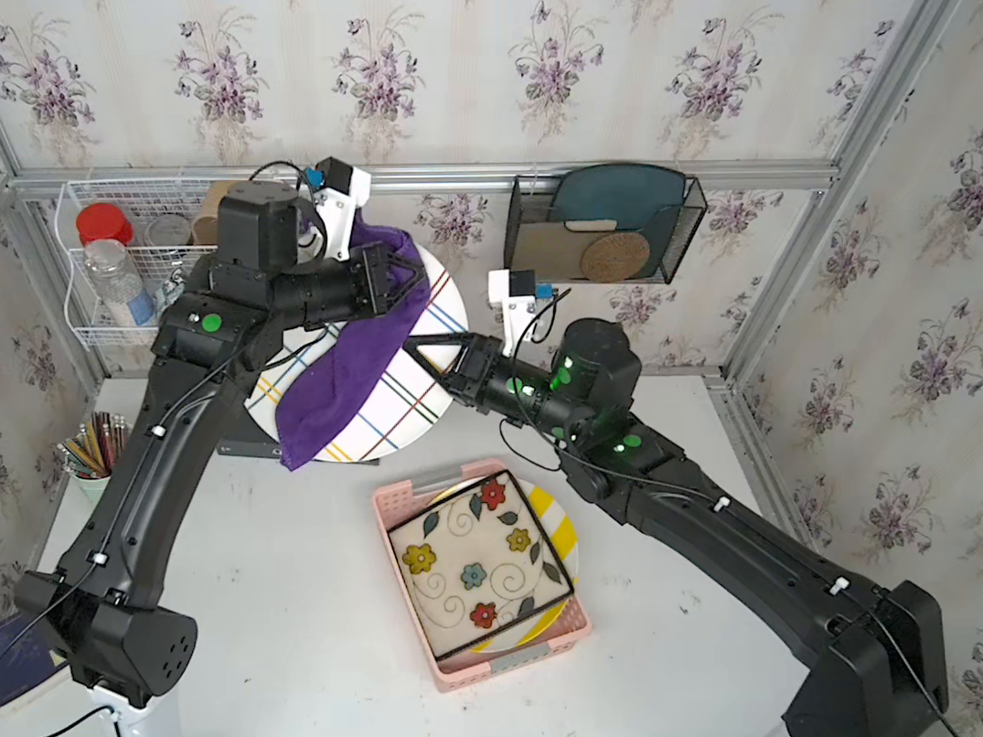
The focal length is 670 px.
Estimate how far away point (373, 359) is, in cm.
67.6
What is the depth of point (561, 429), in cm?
62.8
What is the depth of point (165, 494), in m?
0.477
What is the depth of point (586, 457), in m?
0.593
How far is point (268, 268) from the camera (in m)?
0.538
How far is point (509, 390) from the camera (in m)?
0.636
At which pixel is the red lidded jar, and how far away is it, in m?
(95, 220), 0.922 m
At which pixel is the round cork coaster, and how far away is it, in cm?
(608, 257), 99.0 cm
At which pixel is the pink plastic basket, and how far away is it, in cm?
(409, 495), 98.5 cm
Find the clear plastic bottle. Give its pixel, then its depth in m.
(106, 259), 0.865 m
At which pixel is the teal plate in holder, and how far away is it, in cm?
(637, 197), 94.1 cm
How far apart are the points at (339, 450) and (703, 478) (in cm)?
34.0
